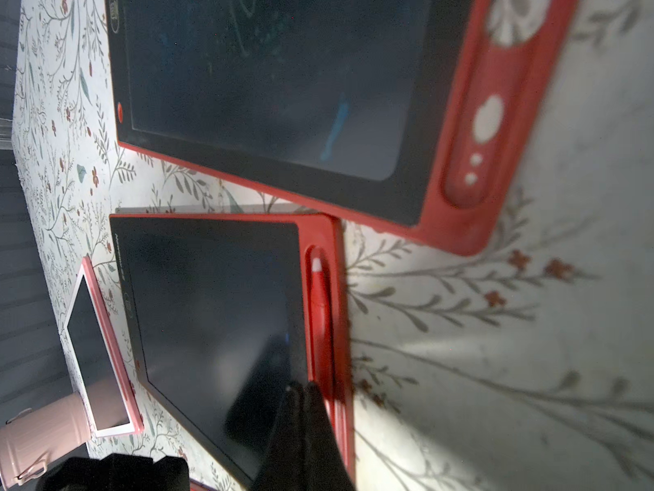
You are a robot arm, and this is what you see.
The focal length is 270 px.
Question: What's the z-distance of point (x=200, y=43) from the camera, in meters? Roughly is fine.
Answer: approximately 0.11 meters

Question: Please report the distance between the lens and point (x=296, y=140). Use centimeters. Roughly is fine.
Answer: approximately 9 centimeters

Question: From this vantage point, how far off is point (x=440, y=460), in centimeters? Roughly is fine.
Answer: approximately 8 centimeters

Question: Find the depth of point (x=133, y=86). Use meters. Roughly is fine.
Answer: approximately 0.15 meters

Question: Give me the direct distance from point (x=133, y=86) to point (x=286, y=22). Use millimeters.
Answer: approximately 121 millimeters

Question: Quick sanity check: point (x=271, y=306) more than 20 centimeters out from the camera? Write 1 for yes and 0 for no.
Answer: 0

